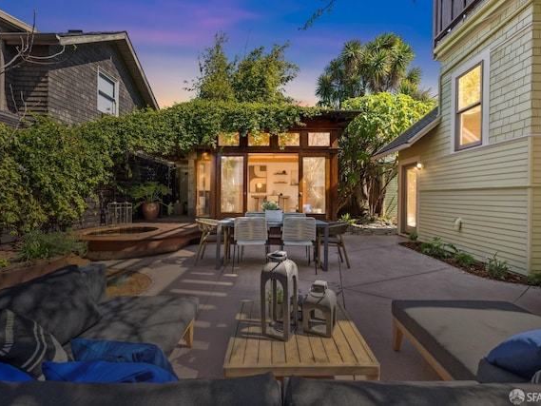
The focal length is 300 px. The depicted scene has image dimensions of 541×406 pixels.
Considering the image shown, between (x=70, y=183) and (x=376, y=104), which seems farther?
(x=376, y=104)

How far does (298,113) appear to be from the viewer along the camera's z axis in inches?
320

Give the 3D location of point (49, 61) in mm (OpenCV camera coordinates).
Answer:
(-5015, -3220, 6772)

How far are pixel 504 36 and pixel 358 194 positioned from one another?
7.22 meters

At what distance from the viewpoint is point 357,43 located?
48.7ft

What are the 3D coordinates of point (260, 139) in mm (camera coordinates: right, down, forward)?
(-310, -1879, 8819)

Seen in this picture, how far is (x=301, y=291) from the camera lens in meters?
3.70

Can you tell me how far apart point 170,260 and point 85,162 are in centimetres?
300

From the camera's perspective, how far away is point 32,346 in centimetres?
107

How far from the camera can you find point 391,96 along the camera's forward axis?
419 inches

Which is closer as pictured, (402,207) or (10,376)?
(10,376)

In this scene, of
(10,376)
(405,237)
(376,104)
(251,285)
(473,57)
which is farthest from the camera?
(376,104)

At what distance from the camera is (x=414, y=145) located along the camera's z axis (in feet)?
26.6

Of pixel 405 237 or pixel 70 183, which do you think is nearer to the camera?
pixel 70 183

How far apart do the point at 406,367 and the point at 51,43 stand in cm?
825

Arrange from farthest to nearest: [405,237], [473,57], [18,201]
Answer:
[405,237] > [473,57] > [18,201]

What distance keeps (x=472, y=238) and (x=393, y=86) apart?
436 inches

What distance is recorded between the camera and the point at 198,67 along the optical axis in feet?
45.8

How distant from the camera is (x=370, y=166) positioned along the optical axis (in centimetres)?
1131

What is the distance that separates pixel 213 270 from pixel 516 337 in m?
4.05

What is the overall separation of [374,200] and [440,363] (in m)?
10.8

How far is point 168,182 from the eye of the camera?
12260mm

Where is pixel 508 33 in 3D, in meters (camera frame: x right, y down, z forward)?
(3.85, -2.74, 4.86)
